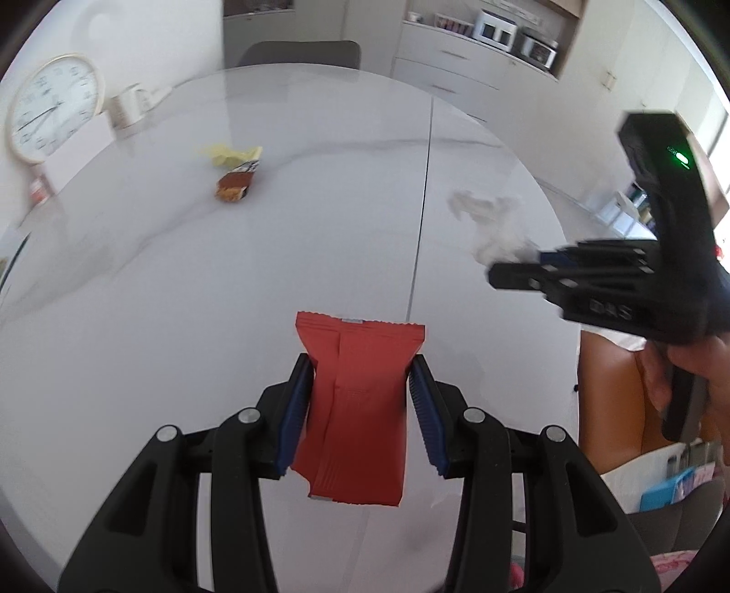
1. At which pixel can you see a red wrapper, and how far away, in cm?
(356, 410), 9.7 cm
2. Judge whether the snack bar located at (235, 186) lies more than 10 cm away from the camera.
yes
3. Does the point at (278, 224) appear closer to the camera than the point at (265, 473) in this picture?
no
4. Camera distance of the yellow wrapper? (in cm)
approx. 29.6 cm
